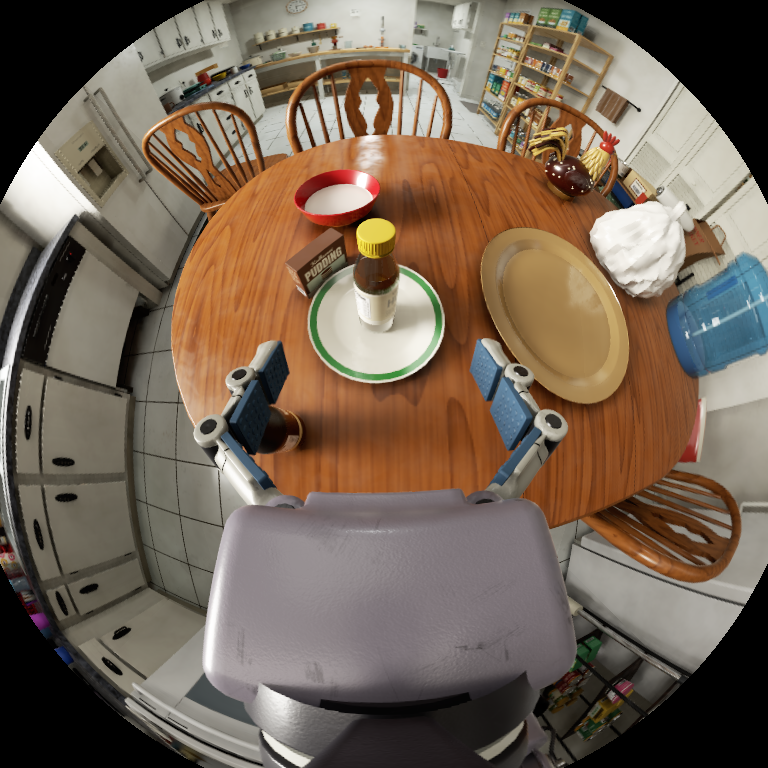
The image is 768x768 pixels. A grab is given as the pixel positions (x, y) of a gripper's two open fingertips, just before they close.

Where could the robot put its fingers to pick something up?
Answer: [[348, 254], [405, 254]]

